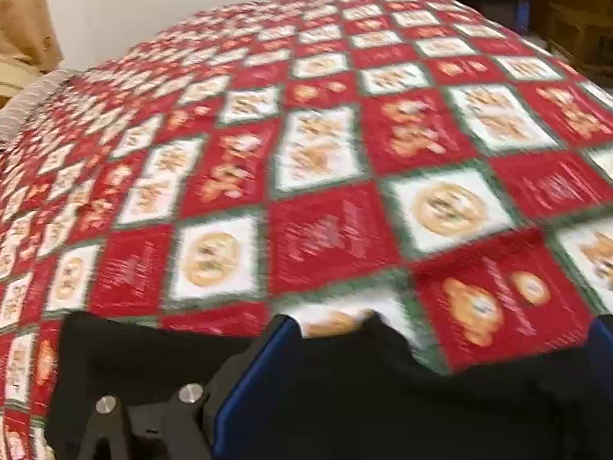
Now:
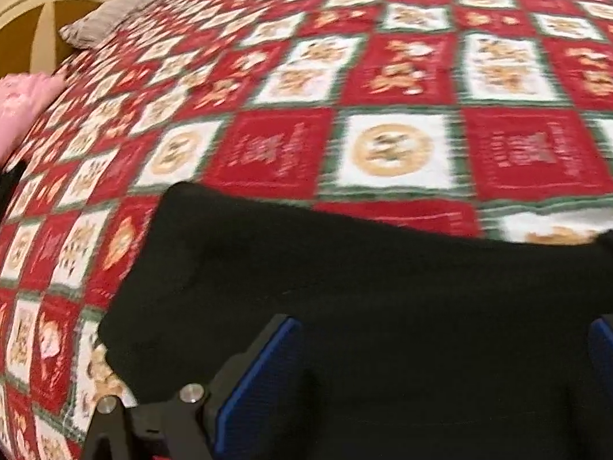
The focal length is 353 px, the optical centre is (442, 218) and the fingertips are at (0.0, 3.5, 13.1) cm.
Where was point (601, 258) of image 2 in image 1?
[357, 344]
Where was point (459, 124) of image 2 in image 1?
[265, 223]
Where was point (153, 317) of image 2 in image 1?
[75, 420]
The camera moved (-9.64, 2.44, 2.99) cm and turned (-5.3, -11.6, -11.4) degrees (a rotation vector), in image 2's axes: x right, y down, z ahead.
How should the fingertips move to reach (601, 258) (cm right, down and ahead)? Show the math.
In image 1: (357, 344)
Lens distortion: too large to triangulate
Depth by eye ≈ 15.7 cm
Right of the camera ≈ 7.7 cm
Down from the camera ≈ 1.9 cm
Offset = (right, down, depth) - fingertips = (7.7, 1.9, 15.7) - (0.0, 3.5, 13.1) = (7.7, -1.6, 2.6) cm
Is that point where the fingertips would close? no
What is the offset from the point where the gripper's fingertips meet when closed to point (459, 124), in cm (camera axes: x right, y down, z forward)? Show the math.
In image 1: (265, 223)
Lens distortion: too large to triangulate
Depth by eye ≈ 25.1 cm
Right of the camera = (x - centre x) * depth / focal length = (459 - 442) * 25.1 / 353 = 1.2 cm
Down from the camera = (y - centre y) * depth / focal length = (124 - 218) * 25.1 / 353 = -6.7 cm
Offset = (right, down, depth) - fingertips = (1.2, -6.7, 25.1) - (0.0, 3.5, 13.1) = (1.2, -10.2, 12.0) cm
Is that point where the fingertips would close? no
